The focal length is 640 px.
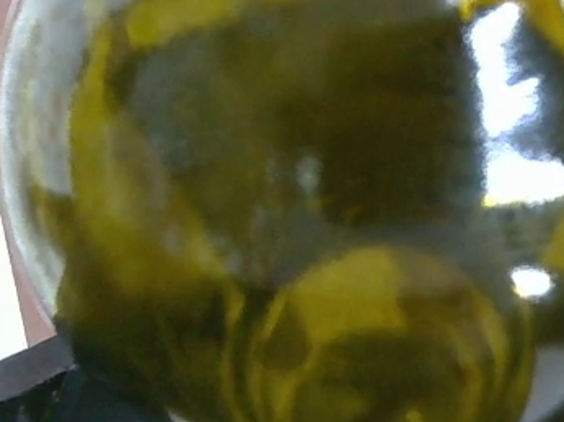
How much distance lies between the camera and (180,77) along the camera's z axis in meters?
0.072

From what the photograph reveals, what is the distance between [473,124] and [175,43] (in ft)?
0.111

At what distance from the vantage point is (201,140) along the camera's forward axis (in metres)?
0.072

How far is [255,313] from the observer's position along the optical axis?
72mm

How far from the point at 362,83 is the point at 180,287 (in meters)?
0.031

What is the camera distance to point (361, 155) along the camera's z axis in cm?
6.7

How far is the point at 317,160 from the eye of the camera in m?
0.069

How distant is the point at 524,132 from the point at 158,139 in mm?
40

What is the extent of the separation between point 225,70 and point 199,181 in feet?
0.041

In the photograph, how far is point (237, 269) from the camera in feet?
0.238

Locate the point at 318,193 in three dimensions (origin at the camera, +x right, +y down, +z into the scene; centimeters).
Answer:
(0.4, -0.2, 6.9)

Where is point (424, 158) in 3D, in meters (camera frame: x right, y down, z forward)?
(0.015, -0.005, 0.066)

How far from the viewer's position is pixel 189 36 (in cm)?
7.1

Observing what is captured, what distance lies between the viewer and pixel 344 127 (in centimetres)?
6.7

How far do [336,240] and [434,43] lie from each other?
0.023m

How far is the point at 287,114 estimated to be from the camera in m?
0.069

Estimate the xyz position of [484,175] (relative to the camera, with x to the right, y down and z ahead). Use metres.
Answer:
(0.021, -0.004, 0.065)

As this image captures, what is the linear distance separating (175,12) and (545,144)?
43mm
